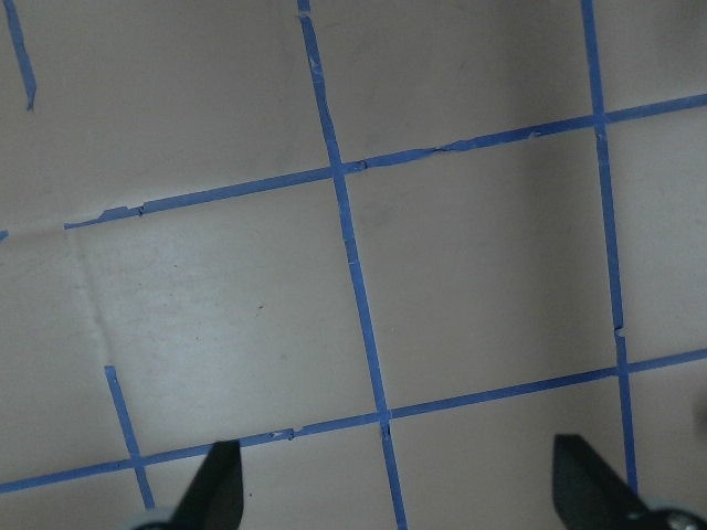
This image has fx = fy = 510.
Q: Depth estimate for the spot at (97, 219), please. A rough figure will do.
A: 46 centimeters.
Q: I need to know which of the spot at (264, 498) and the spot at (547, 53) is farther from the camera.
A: The spot at (264, 498).
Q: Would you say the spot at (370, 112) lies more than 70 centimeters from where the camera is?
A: No.
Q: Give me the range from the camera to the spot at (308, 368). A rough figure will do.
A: 49 centimeters.
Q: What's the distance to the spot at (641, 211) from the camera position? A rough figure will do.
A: 47 centimeters.
